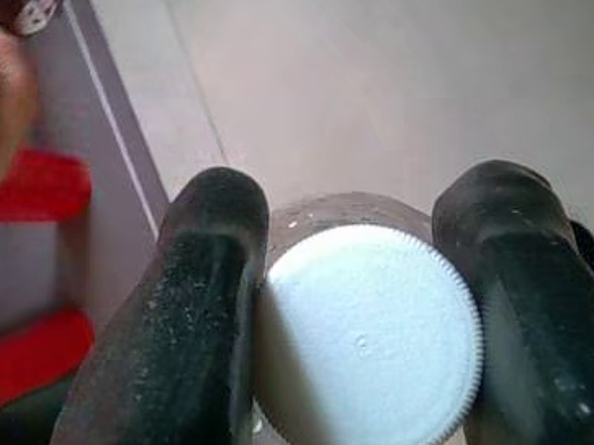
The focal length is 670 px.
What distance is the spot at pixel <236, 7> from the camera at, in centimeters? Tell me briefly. Looks like 70.7 cm.
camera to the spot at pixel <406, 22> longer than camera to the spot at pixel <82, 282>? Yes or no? no
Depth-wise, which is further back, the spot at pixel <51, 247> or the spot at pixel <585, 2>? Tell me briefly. My answer is the spot at pixel <51, 247>.
